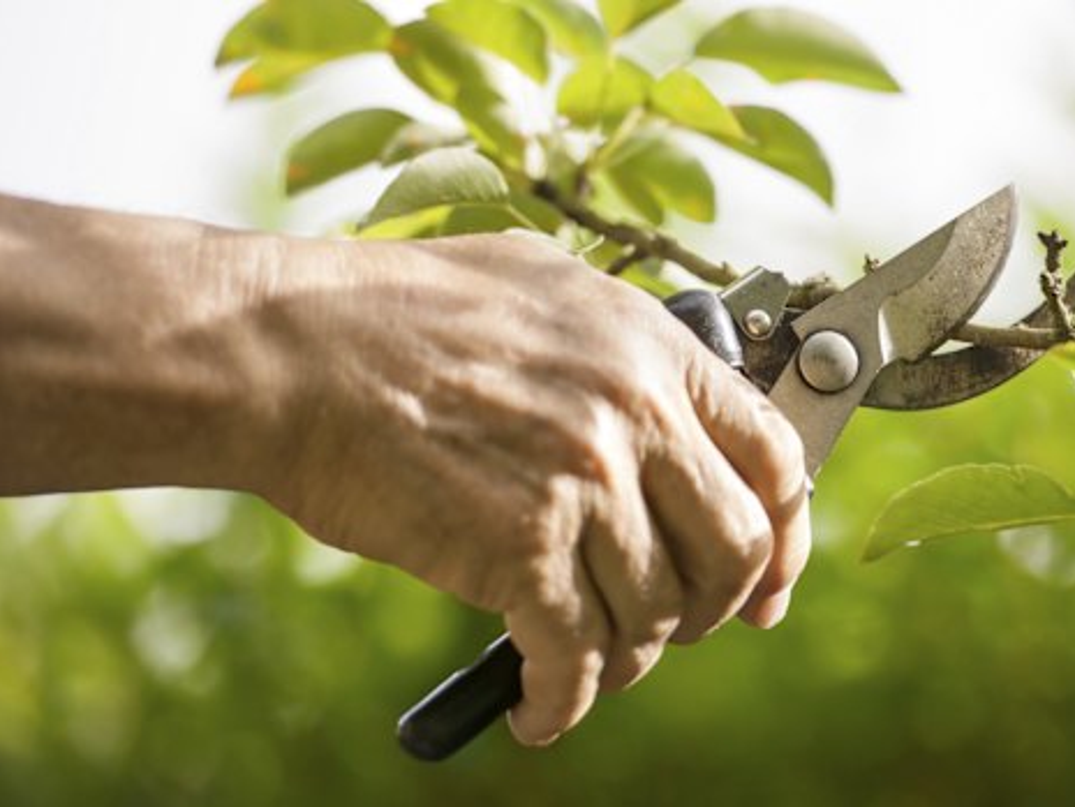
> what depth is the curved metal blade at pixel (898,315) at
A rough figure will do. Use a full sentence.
From the lens, the curved metal blade at pixel (898,315) is about 65 centimeters away.
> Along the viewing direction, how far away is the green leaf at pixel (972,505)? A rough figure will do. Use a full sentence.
Looking through the camera, the green leaf at pixel (972,505) is about 59 centimeters away.
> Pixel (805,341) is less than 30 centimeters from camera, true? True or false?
false
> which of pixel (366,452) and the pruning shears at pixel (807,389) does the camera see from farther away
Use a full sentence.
For pixel (366,452) versus the pruning shears at pixel (807,389), the deeper object is the pruning shears at pixel (807,389).
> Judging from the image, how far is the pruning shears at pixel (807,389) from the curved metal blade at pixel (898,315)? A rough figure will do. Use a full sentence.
The estimated distance from the curved metal blade at pixel (898,315) to the pruning shears at pixel (807,389) is 3 centimeters.
